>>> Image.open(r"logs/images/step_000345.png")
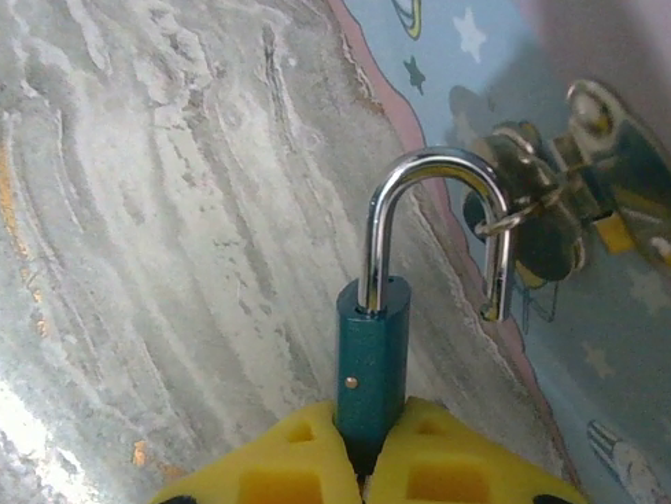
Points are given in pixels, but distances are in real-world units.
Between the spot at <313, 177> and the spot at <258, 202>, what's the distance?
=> Roughly 1.2 cm.
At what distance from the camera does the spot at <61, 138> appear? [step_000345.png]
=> Roughly 10.4 cm.
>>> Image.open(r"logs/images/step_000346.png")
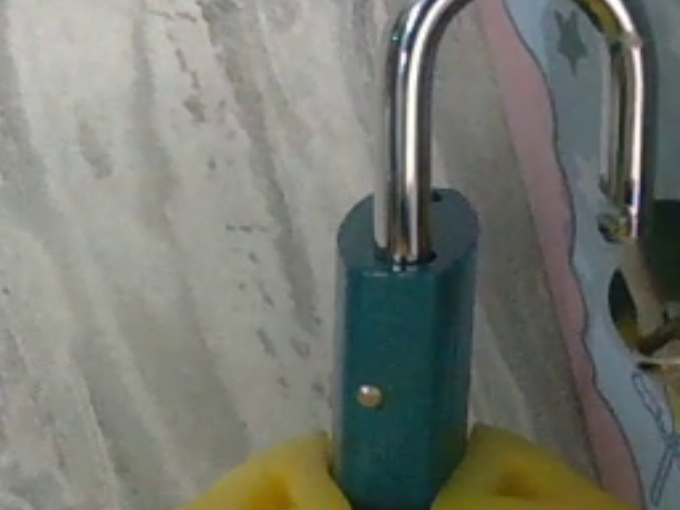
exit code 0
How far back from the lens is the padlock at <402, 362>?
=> Roughly 8.2 cm.
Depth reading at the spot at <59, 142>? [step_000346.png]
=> Roughly 11.5 cm.
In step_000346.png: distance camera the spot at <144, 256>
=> Roughly 11.8 cm.
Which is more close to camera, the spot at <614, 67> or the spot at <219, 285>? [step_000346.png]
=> The spot at <614, 67>.
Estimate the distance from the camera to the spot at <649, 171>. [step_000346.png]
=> Roughly 8.3 cm.
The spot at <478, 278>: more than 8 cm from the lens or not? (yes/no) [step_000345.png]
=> Yes.
